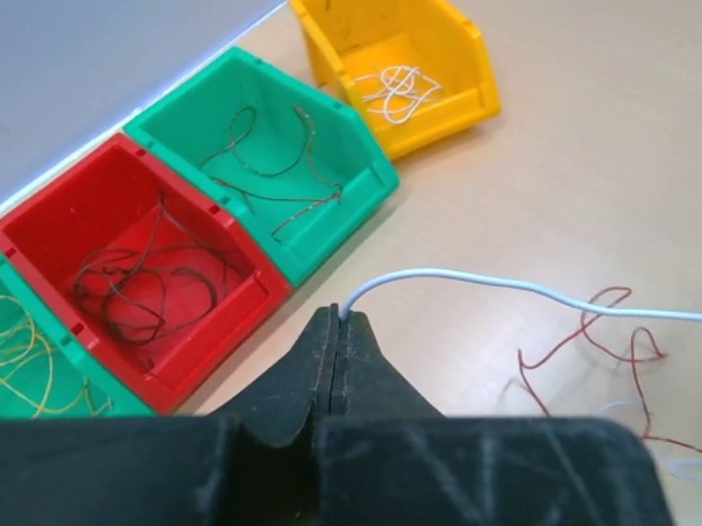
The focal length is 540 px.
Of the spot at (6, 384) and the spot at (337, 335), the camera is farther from the spot at (6, 384).
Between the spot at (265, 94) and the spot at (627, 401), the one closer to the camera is the spot at (627, 401).
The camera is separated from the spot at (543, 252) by 0.400 m.
